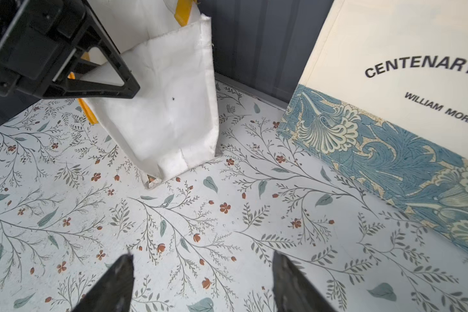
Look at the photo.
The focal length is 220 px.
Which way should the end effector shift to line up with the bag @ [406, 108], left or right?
right
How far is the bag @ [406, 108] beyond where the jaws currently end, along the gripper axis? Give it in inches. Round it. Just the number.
9
